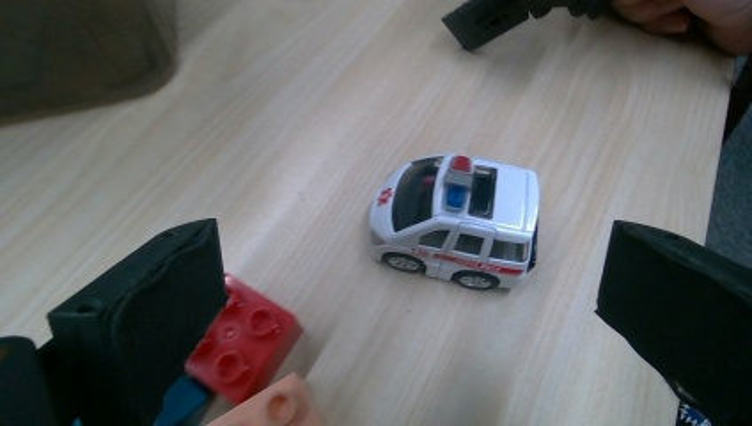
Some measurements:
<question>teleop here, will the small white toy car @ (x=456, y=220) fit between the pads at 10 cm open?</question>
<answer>yes</answer>
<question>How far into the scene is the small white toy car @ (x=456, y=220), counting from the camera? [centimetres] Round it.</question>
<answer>Relative to the camera, the small white toy car @ (x=456, y=220) sits at a depth of 13 cm.</answer>
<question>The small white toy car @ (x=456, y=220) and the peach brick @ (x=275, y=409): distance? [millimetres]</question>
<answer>The straight-line distance between the small white toy car @ (x=456, y=220) and the peach brick @ (x=275, y=409) is 81 mm.</answer>
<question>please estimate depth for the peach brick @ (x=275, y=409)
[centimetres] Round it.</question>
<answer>In camera coordinates, the peach brick @ (x=275, y=409) has a depth of 12 cm.</answer>
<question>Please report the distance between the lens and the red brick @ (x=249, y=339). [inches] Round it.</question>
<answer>Relative to the camera, the red brick @ (x=249, y=339) sits at a depth of 5 in.</answer>
